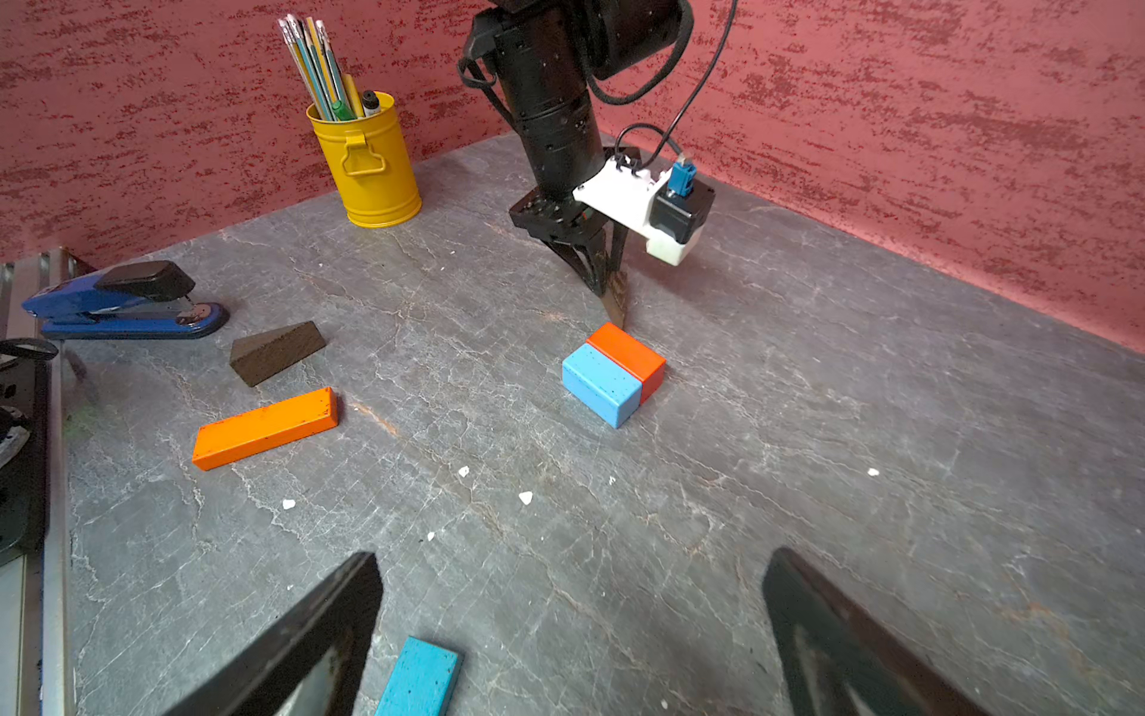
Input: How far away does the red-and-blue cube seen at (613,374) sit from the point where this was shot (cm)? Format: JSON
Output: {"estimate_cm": 30}
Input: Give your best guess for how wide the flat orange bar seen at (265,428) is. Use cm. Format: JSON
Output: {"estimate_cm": 3}
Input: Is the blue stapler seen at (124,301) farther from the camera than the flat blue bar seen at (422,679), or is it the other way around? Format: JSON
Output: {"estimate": "blue stapler"}
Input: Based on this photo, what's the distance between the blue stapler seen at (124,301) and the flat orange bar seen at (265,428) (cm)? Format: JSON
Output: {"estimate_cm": 21}
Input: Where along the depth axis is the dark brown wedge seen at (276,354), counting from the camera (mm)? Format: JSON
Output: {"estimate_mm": 336}
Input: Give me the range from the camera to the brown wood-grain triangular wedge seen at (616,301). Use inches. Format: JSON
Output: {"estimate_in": 15}
